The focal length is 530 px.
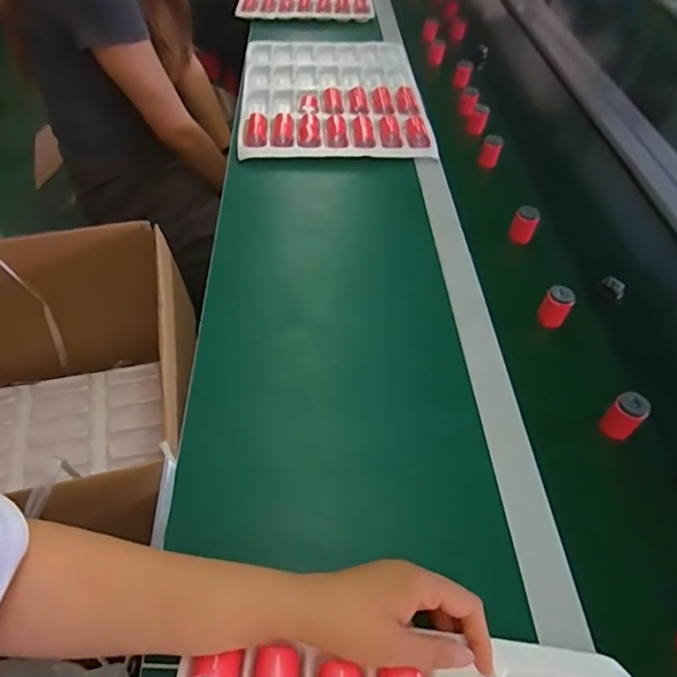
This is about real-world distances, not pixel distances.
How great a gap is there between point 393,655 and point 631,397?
0.34 metres

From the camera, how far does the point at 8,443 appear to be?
0.68 meters

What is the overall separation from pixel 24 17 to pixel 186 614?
0.90 metres

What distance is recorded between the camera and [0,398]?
729 millimetres

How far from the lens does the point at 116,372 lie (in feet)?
2.60

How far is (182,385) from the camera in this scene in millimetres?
539

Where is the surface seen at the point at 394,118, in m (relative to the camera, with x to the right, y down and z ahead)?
(0.086, -0.365, 0.924)

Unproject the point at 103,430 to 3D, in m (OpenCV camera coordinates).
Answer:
(-0.334, 0.131, 0.715)

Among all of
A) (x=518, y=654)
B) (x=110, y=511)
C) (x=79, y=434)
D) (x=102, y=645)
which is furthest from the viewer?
(x=79, y=434)

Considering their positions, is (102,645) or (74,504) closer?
(102,645)

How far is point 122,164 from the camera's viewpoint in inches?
36.53

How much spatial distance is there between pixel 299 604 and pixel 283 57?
1027mm

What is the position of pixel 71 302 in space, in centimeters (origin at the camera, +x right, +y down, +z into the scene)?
(-41.1, -5.4, 77.5)

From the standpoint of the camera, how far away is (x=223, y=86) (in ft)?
5.64

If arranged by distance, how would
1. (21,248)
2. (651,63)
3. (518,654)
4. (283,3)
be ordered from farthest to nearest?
(651,63)
(283,3)
(21,248)
(518,654)

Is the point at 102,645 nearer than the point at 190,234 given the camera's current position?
Yes

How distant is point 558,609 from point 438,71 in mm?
1033

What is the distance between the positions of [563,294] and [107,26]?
78.8 cm

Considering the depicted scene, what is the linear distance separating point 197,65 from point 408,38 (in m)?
0.49

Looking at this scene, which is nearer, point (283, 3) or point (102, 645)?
point (102, 645)

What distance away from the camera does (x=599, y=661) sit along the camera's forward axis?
15.58 inches

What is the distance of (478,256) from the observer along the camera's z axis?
2.763 ft

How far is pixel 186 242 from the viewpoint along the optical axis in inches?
38.66
